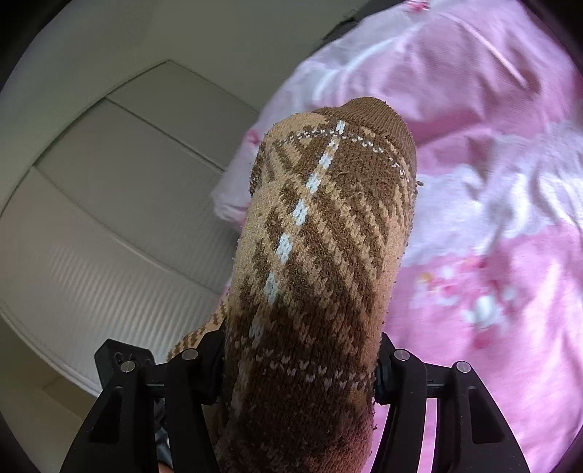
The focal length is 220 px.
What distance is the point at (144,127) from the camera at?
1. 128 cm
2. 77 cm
1

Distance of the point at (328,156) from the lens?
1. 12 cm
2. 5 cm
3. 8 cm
3

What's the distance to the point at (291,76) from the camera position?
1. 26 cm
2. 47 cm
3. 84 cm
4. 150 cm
2

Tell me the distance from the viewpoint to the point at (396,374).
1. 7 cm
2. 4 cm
1

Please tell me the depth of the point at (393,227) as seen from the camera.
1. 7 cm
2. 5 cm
1

